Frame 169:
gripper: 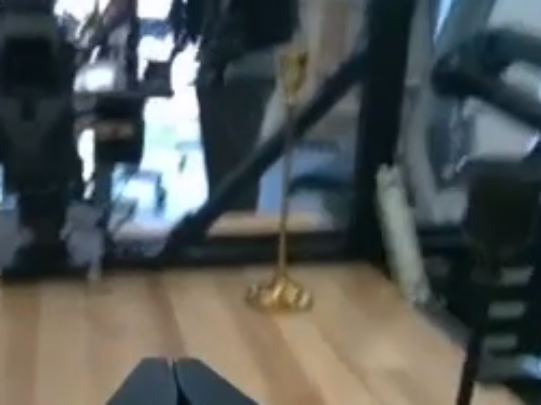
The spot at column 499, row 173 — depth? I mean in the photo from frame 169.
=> Looks like 28.7 cm.
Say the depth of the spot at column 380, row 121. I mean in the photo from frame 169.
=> Roughly 81.9 cm.
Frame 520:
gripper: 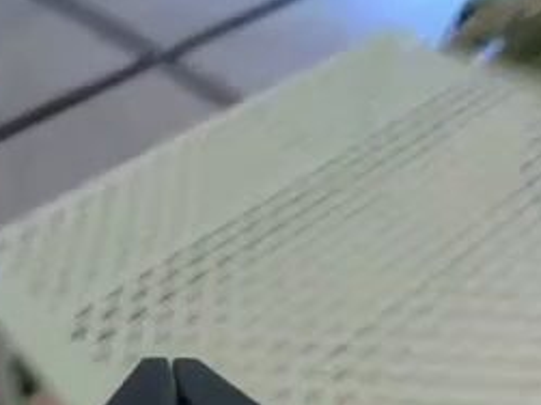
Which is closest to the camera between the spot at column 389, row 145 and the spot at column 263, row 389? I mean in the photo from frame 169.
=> It looks like the spot at column 263, row 389 is nearer.
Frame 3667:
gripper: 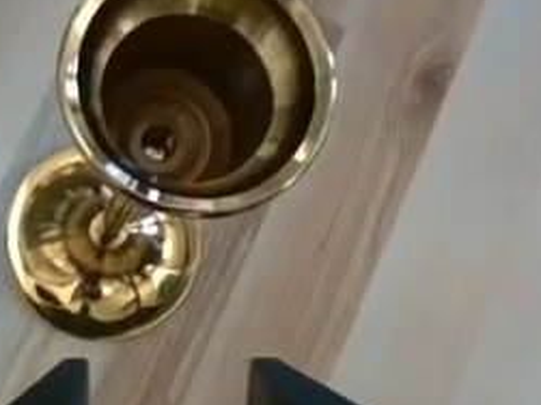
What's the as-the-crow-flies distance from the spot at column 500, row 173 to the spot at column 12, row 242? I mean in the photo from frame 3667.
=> My estimate is 18.6 cm.
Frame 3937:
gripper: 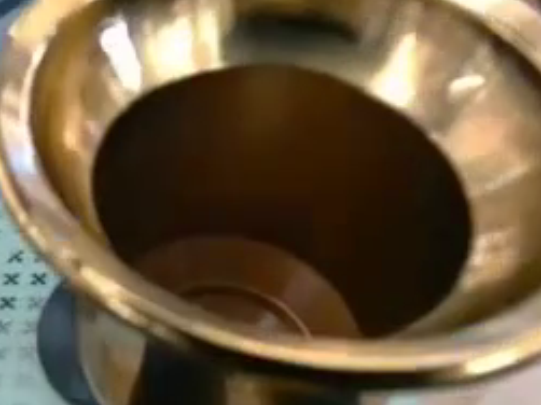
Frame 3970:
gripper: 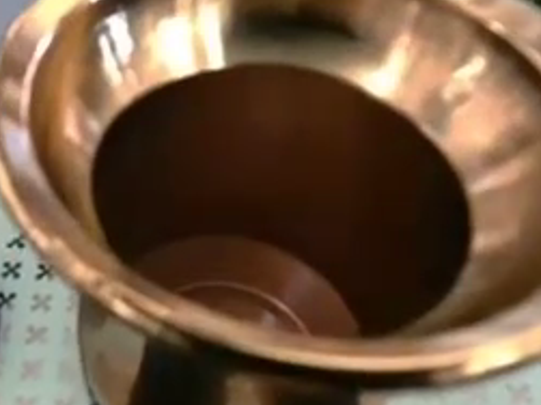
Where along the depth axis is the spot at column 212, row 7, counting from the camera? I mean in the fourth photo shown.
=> Approximately 7.7 cm.
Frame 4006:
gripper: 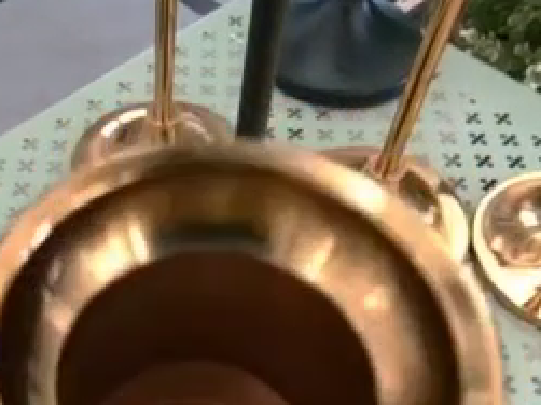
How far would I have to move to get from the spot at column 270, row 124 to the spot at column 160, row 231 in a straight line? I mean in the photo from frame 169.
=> Somewhere around 18.5 cm.
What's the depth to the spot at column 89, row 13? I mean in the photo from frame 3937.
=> Roughly 6.8 cm from the viewpoint.
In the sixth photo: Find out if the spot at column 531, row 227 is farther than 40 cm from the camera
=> No
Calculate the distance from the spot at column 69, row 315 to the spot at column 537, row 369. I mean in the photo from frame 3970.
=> Around 14.1 cm.
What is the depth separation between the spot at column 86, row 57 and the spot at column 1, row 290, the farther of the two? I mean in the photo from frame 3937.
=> About 20.5 cm further away.
